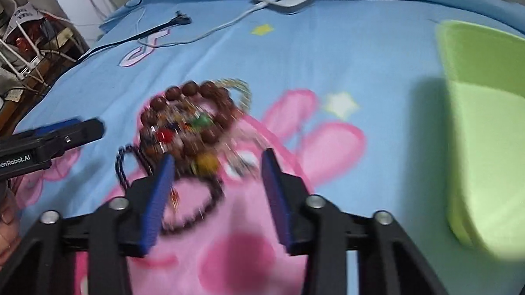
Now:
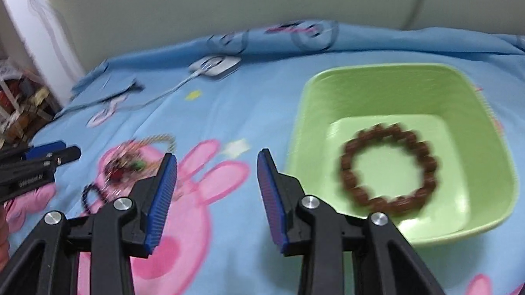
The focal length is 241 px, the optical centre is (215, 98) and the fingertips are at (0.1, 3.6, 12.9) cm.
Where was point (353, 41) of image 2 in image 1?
out of view
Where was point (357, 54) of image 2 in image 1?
[454, 10]
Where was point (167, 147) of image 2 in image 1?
[238, 95]
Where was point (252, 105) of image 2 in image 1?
[348, 50]
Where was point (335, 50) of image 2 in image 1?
[429, 1]
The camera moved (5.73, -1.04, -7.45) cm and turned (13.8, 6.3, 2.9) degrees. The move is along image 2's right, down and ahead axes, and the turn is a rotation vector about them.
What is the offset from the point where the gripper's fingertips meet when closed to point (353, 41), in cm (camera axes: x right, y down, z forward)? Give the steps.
Same point in image 1: out of view, so can't triangulate
Estimated depth ≈ 28.4 cm
Right of the camera ≈ 18.9 cm
Down from the camera ≈ -7.9 cm
From the fingertips = (right, down, depth) - fingertips = (18.9, -7.9, 28.4) - (0.1, 3.6, 12.9) = (18.8, -11.5, 15.5) cm
Would closing now pinch that exact spot? no
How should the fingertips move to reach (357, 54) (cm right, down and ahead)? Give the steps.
Same point in image 1: (454, 10)
Lens distortion: too large to triangulate
Estimated depth ≈ 27.6 cm
Right of the camera ≈ 18.9 cm
Down from the camera ≈ -5.8 cm
From the fingertips = (right, down, depth) - fingertips = (18.9, -5.8, 27.6) - (0.1, 3.6, 12.9) = (18.8, -9.4, 14.7) cm
Would closing now pinch that exact spot? no
